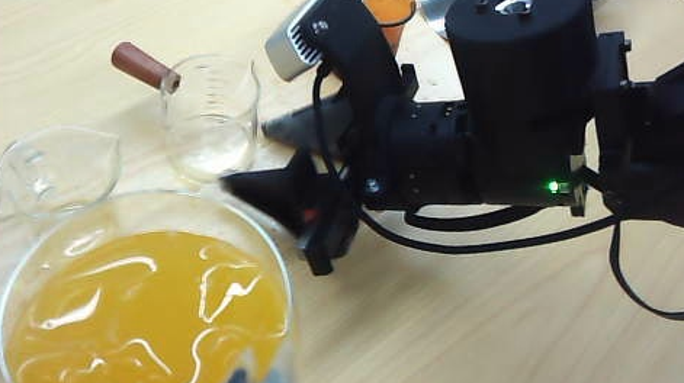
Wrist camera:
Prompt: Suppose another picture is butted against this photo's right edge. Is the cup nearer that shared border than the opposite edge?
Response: no

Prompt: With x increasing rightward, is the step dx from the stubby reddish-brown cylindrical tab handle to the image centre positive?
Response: yes

